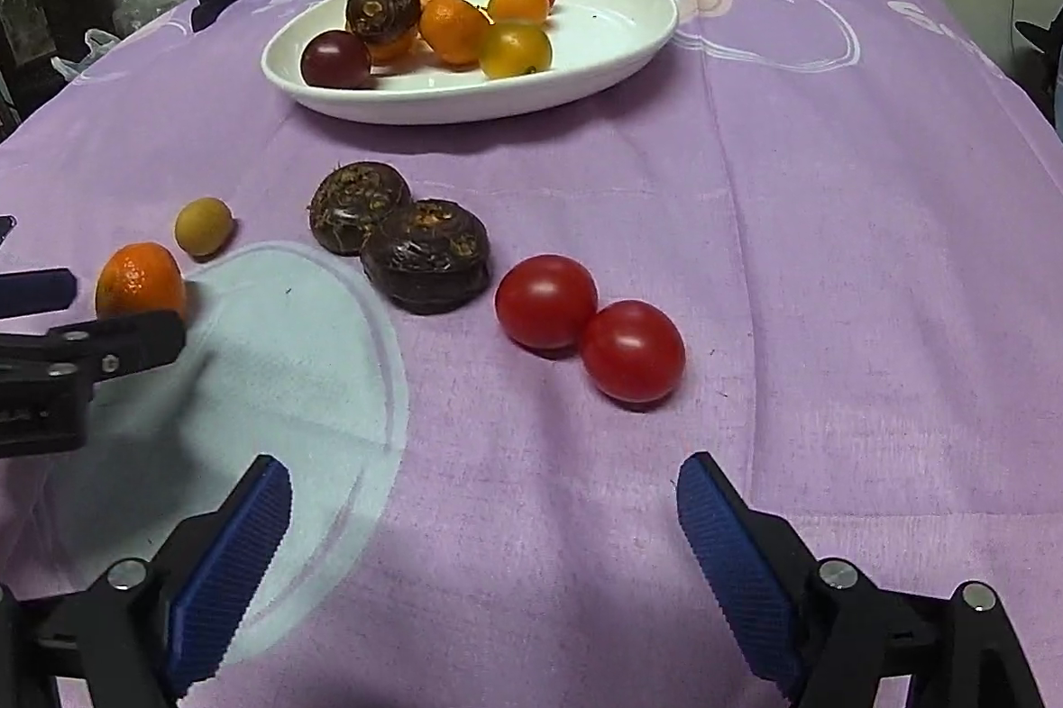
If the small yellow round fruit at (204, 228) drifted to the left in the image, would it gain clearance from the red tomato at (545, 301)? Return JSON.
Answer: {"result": "yes"}
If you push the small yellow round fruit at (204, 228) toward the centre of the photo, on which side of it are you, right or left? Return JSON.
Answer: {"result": "left"}
